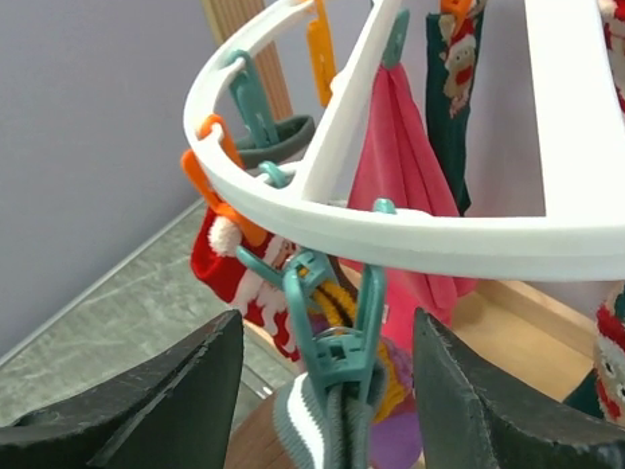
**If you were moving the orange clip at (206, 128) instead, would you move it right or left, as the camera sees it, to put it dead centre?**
right

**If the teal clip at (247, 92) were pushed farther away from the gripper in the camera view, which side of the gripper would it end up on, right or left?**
left

